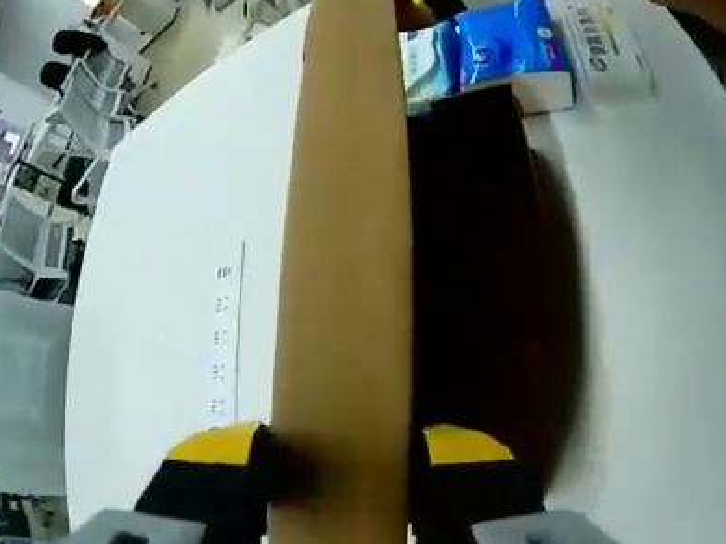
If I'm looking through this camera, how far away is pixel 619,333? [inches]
9.8
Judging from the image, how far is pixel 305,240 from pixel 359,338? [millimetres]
35
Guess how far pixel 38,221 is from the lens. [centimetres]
190.5
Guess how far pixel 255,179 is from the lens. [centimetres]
50.9
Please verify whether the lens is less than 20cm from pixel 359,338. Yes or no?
yes
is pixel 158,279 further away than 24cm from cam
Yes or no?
yes
